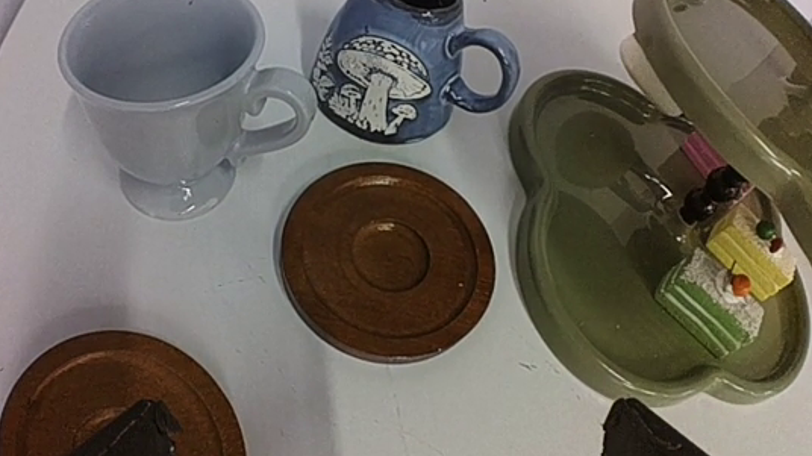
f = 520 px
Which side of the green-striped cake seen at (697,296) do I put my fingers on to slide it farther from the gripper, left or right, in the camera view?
left

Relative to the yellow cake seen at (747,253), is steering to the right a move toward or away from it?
toward

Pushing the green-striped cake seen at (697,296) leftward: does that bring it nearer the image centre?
yes

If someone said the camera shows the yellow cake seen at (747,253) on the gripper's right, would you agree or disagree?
agree

